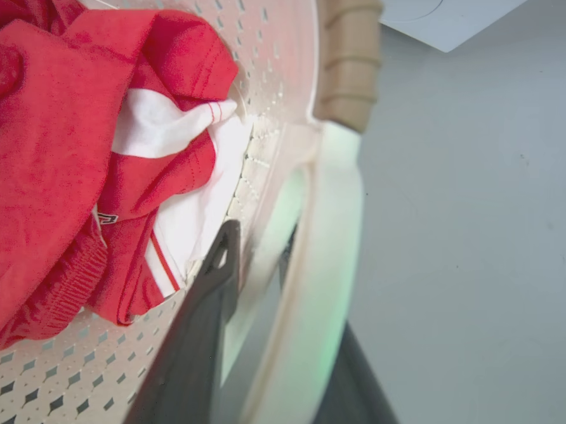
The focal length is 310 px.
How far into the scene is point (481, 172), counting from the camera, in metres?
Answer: That's 0.455 metres.
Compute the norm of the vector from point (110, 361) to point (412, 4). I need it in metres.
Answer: Approximately 0.428 metres.
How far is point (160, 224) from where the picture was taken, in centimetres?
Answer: Depth: 21.2 centimetres.
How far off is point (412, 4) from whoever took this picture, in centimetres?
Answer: It's 34.0 centimetres away.
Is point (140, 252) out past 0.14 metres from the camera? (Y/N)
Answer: Y
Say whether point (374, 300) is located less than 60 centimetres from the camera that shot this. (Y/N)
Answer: Y
